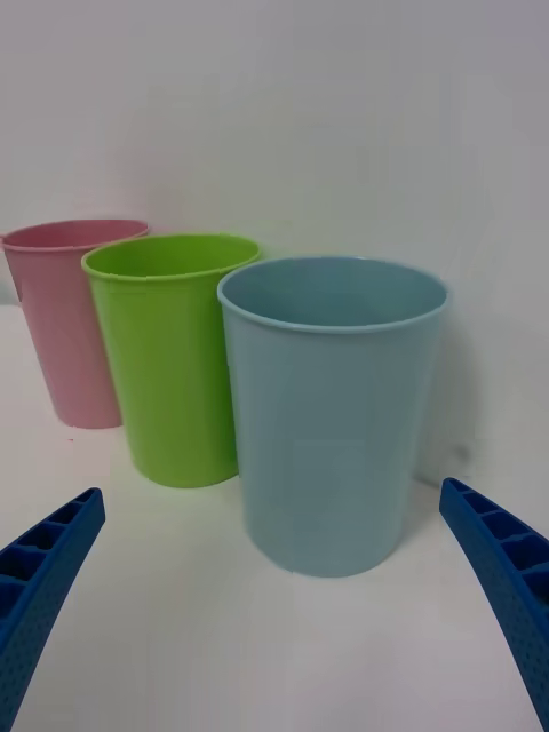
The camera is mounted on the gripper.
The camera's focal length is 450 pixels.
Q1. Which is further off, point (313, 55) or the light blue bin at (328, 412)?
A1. point (313, 55)

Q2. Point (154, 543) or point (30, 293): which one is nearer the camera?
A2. point (154, 543)

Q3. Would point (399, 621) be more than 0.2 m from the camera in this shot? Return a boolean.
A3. true

